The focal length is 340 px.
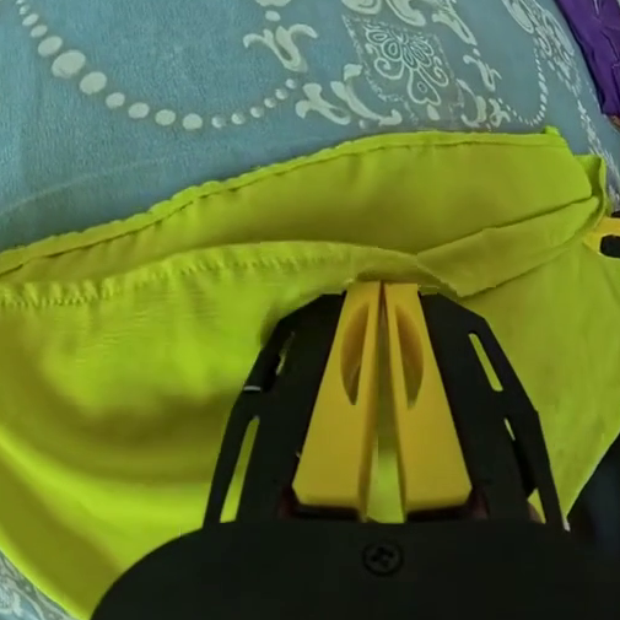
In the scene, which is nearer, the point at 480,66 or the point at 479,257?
the point at 479,257

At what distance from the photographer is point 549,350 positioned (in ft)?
1.332

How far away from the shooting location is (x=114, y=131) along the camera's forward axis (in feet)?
0.818

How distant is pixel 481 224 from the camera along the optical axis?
1.206 ft

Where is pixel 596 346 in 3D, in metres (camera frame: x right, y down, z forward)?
(0.485, 0.070, 0.452)

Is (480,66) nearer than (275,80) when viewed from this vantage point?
No

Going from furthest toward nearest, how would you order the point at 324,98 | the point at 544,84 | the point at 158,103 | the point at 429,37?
the point at 544,84, the point at 429,37, the point at 324,98, the point at 158,103

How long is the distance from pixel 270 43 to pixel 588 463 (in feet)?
2.537

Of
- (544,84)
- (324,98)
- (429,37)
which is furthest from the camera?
(544,84)

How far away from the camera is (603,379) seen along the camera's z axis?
45.9 centimetres

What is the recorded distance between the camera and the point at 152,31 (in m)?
0.255

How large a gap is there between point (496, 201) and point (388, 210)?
170mm

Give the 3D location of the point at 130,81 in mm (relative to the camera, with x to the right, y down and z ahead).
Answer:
(-172, -198, 252)

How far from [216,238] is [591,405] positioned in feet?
2.009

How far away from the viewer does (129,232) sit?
240mm

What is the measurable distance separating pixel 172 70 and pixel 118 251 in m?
0.177

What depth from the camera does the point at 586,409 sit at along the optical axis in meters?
0.434

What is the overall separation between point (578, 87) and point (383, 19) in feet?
2.253

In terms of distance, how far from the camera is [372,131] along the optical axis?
34.4cm

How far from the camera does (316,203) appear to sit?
29.8 centimetres

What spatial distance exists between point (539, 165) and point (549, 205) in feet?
0.219

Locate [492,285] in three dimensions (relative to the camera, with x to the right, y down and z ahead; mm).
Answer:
(214, -29, 366)

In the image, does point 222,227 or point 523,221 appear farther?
point 523,221
